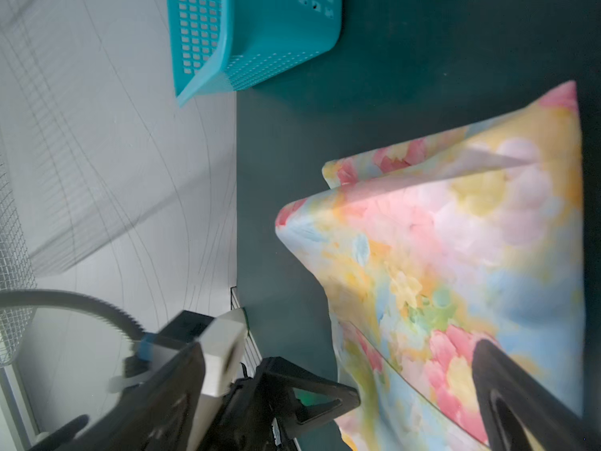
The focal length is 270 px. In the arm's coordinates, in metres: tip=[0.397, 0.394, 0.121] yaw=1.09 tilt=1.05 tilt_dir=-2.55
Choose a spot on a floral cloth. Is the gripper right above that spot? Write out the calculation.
Floral cloth: at (437, 243)
Spot straight below the gripper: (451, 310)
Gap right in the image: about -0.004 m
Gap up in the image: about 0.032 m
Image right, in the arm's axes = (cos(yaw), sin(yaw)) = (cos(1.09), sin(1.09)) = (0.462, 0.887)
Image up, in the arm's axes = (-sin(yaw), cos(yaw)) = (-0.887, 0.462)
Move = gap right * image right + gap up * image up = -0.004 * (0.462, 0.887) + 0.032 * (-0.887, 0.462) = (-0.030, 0.011) m
Goal = tip + move = (0.397, 0.394) + (-0.030, 0.011) = (0.367, 0.405) m
Distance to move = sqrt((-0.030)^2 + 0.011^2) = 0.032 m
Lined up (within 0.02 m)? 0.032 >= 0.02, so no
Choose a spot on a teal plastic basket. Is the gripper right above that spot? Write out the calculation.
Teal plastic basket: at (253, 23)
Spot straight below the gripper: (451, 310)
Gap right in the image: about -0.100 m
Gap up in the image: about 0.158 m
Image right, in the arm's axes = (cos(yaw), sin(yaw)) = (cos(1.09), sin(1.09)) = (0.462, 0.887)
Image up, in the arm's axes = (-sin(yaw), cos(yaw)) = (-0.887, 0.462)
Move = gap right * image right + gap up * image up = -0.100 * (0.462, 0.887) + 0.158 * (-0.887, 0.462) = (-0.186, -0.016) m
Goal = tip + move = (0.397, 0.394) + (-0.186, -0.016) = (0.211, 0.378) m
Distance to move = sqrt((-0.186)^2 + (-0.016)^2) = 0.187 m
Lined up (within 0.02 m)? 0.187 >= 0.02, so no
